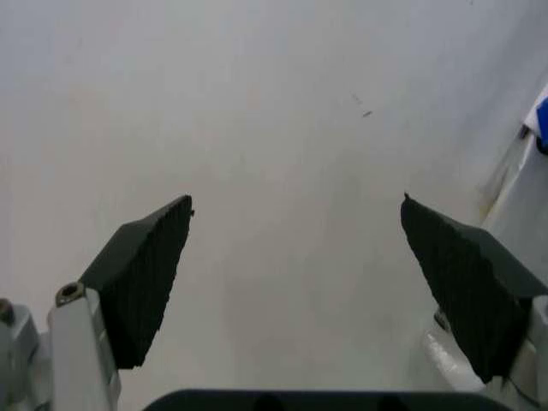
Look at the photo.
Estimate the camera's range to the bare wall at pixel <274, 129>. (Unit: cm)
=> Approximately 35.4 centimetres.
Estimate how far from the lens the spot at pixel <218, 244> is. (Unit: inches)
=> Maybe 15.1 inches.
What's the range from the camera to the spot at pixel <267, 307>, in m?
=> Maybe 0.404 metres.
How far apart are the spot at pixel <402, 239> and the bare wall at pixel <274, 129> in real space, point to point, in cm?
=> Somewhere around 20.9 centimetres.
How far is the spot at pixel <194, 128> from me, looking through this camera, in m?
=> The depth is 0.353 metres.
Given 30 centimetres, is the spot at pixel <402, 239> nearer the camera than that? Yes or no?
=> no
